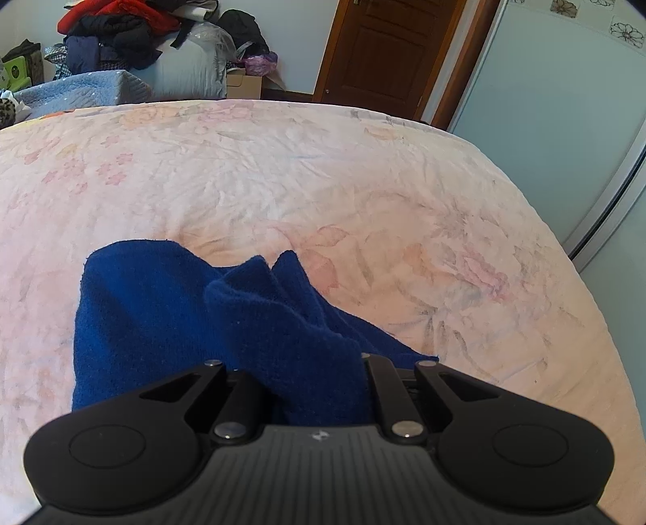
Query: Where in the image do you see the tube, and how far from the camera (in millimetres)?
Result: I can't spot any tube.
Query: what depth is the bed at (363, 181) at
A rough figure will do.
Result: ~346 mm
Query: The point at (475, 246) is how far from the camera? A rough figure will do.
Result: ~315 mm
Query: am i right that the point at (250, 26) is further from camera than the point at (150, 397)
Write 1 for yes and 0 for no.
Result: 1
